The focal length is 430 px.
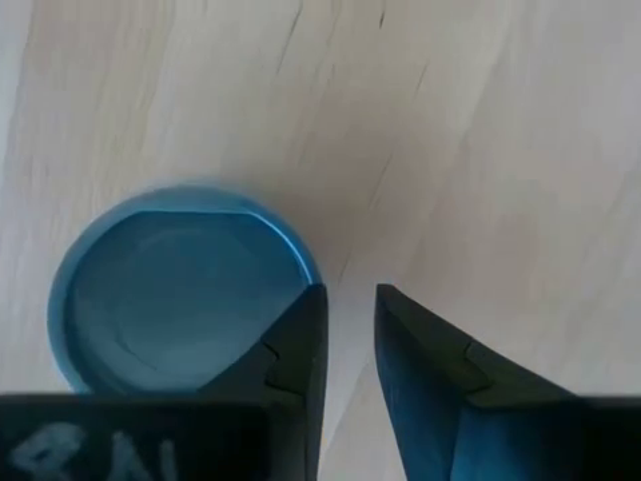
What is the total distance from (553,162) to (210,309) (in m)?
0.114

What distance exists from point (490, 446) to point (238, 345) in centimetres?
10.0

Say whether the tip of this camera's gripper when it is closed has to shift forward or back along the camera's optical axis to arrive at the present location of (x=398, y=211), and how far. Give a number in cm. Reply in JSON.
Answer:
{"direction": "forward", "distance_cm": 2.7}

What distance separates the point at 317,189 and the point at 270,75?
0.123ft

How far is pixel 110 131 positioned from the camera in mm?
141

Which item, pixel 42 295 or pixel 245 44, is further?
pixel 42 295

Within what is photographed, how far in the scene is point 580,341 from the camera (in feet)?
0.455

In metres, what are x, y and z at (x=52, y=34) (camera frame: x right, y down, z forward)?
(-0.087, -0.067, 0.137)

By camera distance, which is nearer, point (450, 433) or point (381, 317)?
point (450, 433)

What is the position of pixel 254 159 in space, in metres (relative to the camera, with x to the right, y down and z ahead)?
(-0.021, -0.026, 0.138)

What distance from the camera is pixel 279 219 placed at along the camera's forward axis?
0.450 feet

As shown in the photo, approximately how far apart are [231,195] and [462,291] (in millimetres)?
79

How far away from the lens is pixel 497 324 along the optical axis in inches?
5.52

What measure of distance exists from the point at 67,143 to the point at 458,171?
128 millimetres

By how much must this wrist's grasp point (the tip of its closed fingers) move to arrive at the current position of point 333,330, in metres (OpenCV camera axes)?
(-0.002, 0.011, 0.037)

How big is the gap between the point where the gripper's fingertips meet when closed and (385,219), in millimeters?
41

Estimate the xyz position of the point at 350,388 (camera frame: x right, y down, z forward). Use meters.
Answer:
(0.010, 0.051, 0.149)

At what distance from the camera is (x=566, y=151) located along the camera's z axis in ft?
0.423

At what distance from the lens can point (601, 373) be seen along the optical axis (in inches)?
5.51

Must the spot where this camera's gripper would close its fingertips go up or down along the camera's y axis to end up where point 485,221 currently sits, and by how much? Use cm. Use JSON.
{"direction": "up", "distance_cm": 2.5}

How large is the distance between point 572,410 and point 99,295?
14.2 cm

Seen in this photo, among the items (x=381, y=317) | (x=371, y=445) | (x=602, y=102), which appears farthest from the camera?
(x=371, y=445)

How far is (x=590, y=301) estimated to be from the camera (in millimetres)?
136

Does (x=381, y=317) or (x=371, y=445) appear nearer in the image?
(x=381, y=317)

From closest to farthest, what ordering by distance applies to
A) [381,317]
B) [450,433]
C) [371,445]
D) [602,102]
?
[450,433] → [381,317] → [602,102] → [371,445]

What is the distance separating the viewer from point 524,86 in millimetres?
127

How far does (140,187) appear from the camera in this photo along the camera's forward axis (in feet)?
0.471
